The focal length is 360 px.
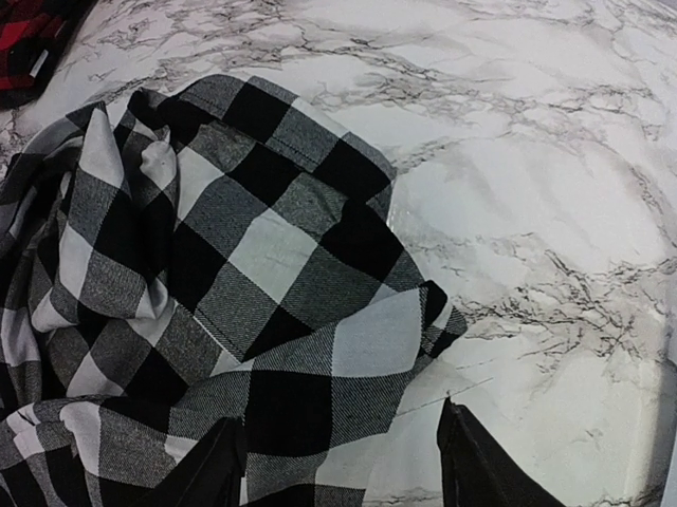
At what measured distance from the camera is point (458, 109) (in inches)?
8.48

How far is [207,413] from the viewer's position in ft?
0.491

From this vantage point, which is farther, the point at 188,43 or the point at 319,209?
the point at 188,43

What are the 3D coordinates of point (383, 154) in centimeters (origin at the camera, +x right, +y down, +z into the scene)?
(3.2, -5.8, 21.3)

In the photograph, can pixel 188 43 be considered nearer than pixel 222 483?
No

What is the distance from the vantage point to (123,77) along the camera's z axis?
0.855ft

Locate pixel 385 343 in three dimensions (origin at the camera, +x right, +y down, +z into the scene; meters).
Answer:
(0.024, 0.041, 0.154)

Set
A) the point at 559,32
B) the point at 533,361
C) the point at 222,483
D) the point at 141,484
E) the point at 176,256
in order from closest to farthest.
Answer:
1. the point at 222,483
2. the point at 141,484
3. the point at 533,361
4. the point at 176,256
5. the point at 559,32

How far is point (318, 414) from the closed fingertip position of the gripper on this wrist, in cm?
5.7

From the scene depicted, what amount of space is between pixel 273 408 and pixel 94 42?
38.8 cm

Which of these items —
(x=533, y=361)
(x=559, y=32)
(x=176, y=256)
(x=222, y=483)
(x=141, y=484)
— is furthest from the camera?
(x=559, y=32)

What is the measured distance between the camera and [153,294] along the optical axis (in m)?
0.188

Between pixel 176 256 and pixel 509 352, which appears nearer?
pixel 509 352

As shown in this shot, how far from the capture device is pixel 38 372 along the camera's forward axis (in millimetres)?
187

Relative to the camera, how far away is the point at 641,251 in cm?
17.9

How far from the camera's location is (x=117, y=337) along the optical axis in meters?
0.195

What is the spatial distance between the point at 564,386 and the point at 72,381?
30.9cm

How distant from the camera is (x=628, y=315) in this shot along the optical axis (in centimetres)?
17.1

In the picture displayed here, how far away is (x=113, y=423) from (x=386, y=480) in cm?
14.5

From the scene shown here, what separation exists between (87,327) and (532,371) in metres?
0.280

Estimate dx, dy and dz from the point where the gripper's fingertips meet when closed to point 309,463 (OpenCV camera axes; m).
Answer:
(-0.011, 0.047, 0.056)

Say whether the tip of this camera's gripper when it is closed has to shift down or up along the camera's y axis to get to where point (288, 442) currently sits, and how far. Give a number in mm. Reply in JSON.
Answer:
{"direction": "down", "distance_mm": 32}

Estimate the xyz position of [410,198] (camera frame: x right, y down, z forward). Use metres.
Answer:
(0.047, -0.030, 0.205)

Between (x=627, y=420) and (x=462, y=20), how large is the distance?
1.012 ft

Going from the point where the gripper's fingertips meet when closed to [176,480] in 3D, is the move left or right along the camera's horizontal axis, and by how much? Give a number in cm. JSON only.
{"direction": "left", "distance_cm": 3.2}

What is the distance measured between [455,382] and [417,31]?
0.243 m

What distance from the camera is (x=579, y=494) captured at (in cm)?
14.9
